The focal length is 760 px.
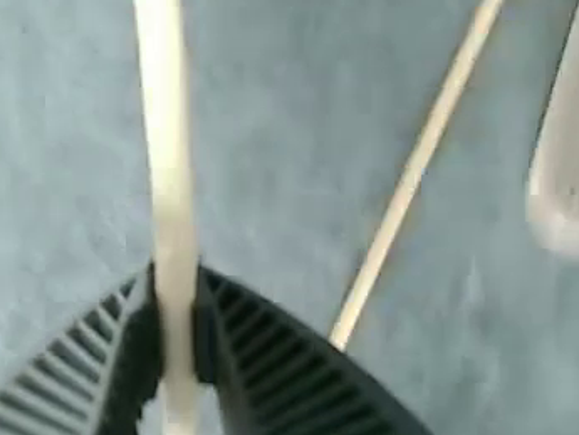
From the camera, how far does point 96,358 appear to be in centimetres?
10.1

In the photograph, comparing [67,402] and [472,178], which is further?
[472,178]

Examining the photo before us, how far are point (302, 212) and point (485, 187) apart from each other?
0.206 ft

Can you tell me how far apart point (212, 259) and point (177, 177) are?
6.35 inches

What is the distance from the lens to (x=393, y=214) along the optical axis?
26.6cm

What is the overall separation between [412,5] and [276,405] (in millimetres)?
197

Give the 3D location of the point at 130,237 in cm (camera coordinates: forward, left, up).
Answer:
(27.1, 5.7, -0.7)

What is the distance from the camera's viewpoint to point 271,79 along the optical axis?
0.267 meters

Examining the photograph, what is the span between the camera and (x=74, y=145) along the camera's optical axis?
0.889ft

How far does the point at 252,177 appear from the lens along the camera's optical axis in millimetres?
268

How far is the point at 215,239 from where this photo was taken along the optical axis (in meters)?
0.269

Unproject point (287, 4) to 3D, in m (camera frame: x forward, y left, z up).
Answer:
(0.266, 0.000, 0.076)

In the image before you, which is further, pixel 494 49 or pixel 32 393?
pixel 494 49

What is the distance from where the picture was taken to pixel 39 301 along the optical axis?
27.2 cm

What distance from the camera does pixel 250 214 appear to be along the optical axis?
0.269 m

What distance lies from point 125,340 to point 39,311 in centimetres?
18.1
